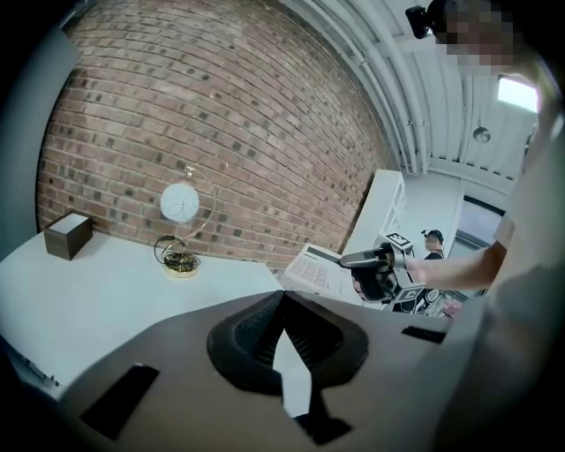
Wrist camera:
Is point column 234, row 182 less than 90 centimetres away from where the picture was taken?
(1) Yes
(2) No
1
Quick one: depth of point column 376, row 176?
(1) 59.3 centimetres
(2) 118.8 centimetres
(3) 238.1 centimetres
2
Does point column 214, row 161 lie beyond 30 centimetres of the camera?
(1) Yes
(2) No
1
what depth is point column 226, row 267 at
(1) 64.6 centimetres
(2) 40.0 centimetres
1
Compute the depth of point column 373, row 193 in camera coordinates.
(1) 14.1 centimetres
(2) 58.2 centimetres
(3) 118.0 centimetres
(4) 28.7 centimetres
3
